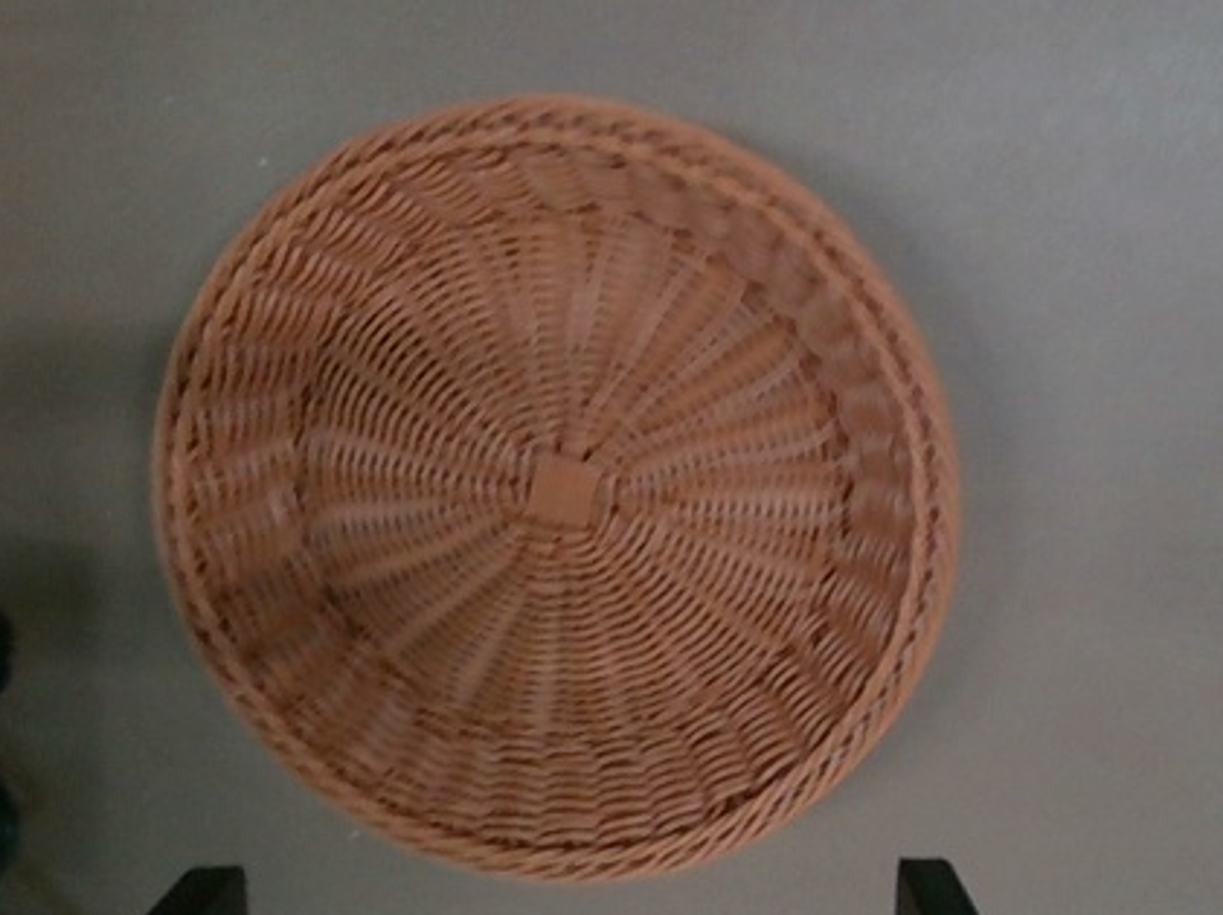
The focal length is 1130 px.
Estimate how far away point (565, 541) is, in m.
0.46
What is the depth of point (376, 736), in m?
0.45
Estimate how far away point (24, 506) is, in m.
0.47
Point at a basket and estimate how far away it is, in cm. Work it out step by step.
Position in the image: (556, 460)
Opposite edges: (273, 203), (844, 774)
Apparent size = sqrt((844 - 273)^2 + (774 - 203)^2) = 808 px
Real size: about 29.1 cm
Distance = focal length * real size / apparent size = 1130 * 29.1 / 808 = 40.7 cm
